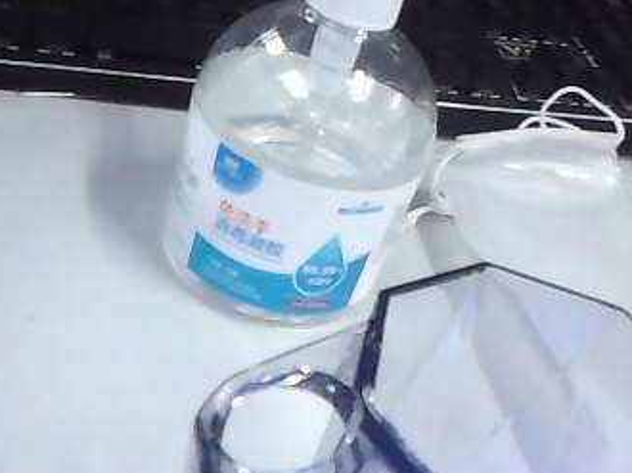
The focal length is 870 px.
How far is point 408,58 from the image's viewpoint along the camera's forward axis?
0.951ft

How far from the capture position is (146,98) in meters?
0.40

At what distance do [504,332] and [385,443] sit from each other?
0.06 metres

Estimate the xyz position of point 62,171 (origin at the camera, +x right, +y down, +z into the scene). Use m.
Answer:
(-0.103, -0.027, 0.347)

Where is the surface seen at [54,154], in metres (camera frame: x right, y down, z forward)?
(-0.109, -0.034, 0.355)

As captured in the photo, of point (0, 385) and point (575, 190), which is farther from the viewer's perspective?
point (575, 190)

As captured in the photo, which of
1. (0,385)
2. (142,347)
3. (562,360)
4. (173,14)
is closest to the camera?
(562,360)

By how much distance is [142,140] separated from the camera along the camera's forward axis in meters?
0.38

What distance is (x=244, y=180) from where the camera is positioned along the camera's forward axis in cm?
27.9

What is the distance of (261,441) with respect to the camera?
0.882 feet

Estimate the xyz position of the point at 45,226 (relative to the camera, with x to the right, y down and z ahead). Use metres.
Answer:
(-0.101, -0.004, 0.319)

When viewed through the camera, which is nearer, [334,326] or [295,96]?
[295,96]

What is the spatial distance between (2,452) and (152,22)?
220 millimetres

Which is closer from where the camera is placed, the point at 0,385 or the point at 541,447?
the point at 541,447

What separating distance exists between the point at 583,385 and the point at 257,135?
127 millimetres

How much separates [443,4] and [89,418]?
0.32 m

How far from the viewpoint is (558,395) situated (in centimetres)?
20.3

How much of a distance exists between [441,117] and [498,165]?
54 mm

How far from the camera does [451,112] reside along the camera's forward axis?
438 mm

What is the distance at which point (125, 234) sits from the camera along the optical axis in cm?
32.9

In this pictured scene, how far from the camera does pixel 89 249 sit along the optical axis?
316 millimetres

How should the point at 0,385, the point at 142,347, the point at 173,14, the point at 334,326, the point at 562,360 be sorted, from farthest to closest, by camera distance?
the point at 173,14 → the point at 334,326 → the point at 142,347 → the point at 0,385 → the point at 562,360

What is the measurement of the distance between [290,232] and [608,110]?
0.769 ft
